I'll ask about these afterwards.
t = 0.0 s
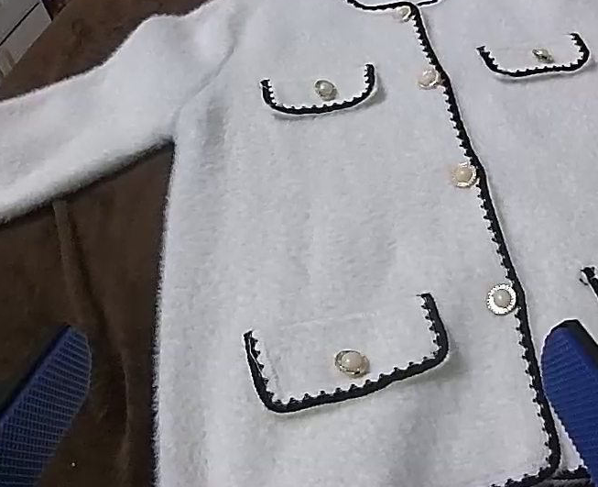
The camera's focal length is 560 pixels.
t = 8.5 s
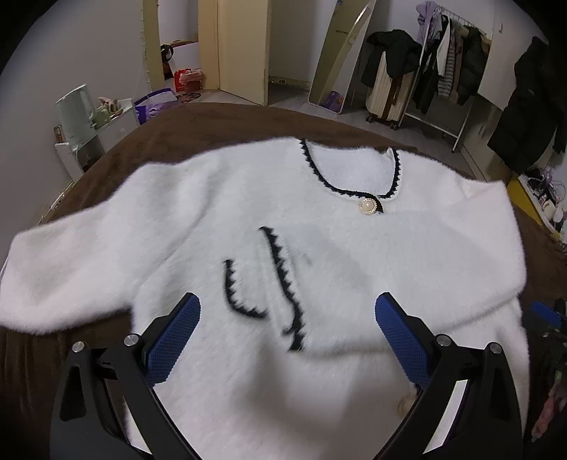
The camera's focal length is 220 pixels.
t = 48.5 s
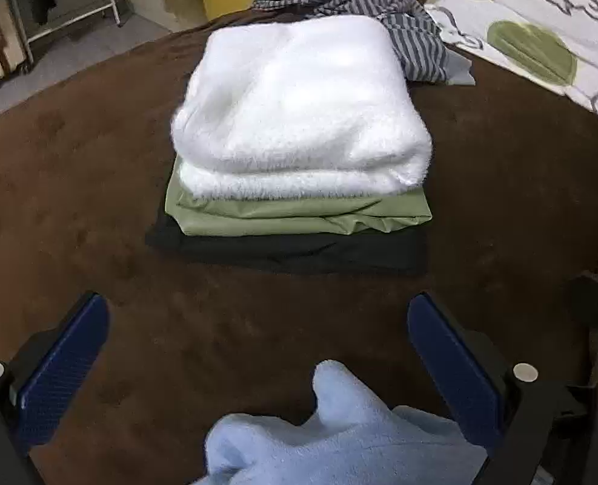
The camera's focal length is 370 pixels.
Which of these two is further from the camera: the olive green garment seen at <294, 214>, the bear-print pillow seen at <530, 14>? the bear-print pillow
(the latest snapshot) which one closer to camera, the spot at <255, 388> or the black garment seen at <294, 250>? the spot at <255, 388>
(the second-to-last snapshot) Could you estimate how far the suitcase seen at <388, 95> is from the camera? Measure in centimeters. around 121.6 cm
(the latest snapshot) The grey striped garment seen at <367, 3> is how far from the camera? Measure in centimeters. around 68.9 cm
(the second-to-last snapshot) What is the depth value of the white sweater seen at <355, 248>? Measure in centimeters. around 20.0 cm
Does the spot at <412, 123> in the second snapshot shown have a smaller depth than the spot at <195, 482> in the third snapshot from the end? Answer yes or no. no
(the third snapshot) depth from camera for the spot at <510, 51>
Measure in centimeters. around 72.7 cm
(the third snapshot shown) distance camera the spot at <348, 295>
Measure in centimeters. around 39.1 cm
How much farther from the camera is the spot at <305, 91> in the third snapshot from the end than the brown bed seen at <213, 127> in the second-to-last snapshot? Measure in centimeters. 15.2 cm
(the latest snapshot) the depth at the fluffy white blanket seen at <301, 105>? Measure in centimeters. around 39.0 cm
